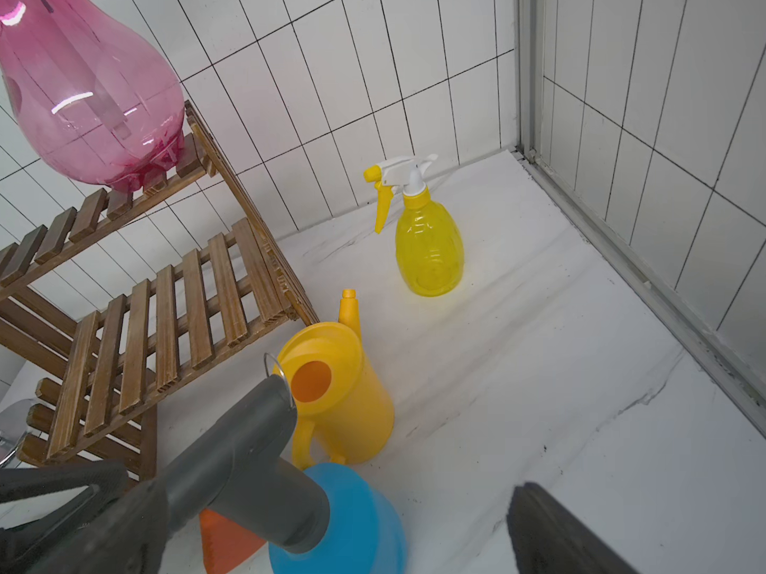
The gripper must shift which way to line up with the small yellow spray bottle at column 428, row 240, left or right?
right
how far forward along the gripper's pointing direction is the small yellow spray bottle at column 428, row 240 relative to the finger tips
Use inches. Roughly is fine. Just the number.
14
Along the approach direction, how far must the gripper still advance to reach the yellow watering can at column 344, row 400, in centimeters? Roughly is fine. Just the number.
18
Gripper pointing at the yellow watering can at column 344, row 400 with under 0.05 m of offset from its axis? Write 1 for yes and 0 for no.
0
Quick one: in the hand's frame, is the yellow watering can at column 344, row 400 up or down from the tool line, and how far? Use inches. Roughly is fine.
down by 5
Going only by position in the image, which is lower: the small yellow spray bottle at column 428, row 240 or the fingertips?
the fingertips
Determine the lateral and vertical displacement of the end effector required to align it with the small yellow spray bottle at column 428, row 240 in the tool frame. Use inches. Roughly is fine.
right by 4, then down by 2
